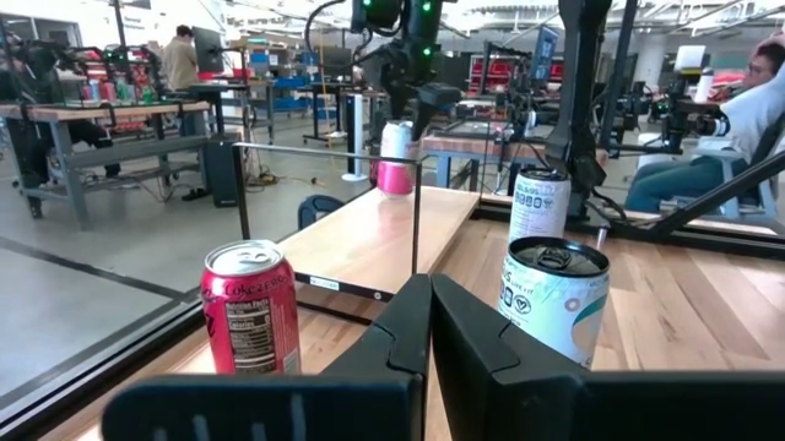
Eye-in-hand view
Sweeping your eyes right to left across the picture, which one do you see second, the pale can at (555, 273) or the red can at (249, 301)?
A) the red can B) the pale can
A)
If the image were flipped left-to-right, on which side of the pale can at (555, 273) would the red can at (249, 301) be, left or right?
A) right B) left
A)
